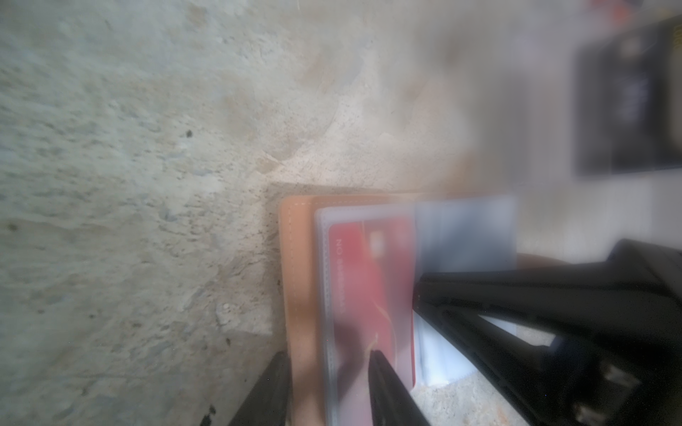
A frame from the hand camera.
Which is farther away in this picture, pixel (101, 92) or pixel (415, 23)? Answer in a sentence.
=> My answer is pixel (415, 23).
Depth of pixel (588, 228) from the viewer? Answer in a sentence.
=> I'd say 271 mm.
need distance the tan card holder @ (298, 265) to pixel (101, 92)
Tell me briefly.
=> Looks like 75 mm.
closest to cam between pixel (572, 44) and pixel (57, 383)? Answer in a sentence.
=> That would be pixel (57, 383).
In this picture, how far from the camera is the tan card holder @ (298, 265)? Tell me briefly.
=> 87 mm from the camera.
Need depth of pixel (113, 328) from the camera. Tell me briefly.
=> Looks like 70 mm.
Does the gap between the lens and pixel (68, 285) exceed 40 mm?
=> yes
